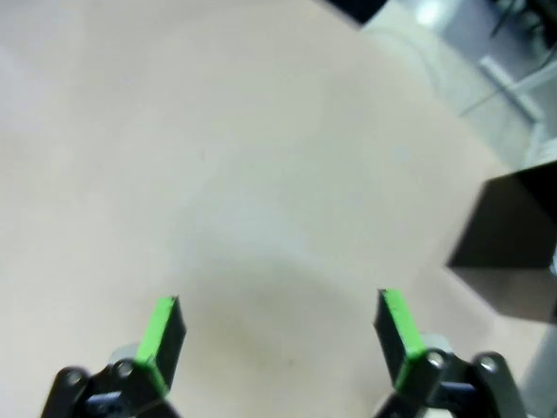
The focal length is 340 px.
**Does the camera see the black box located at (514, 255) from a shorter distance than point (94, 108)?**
Yes

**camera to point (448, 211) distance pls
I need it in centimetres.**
Approx. 32.8 cm

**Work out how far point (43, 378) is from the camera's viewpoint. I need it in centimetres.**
Approx. 24.2 cm

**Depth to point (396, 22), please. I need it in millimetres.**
Approx. 1363 mm

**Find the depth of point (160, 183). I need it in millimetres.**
Approx. 282 mm

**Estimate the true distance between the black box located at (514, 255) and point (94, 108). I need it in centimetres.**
Approx. 38.4 cm

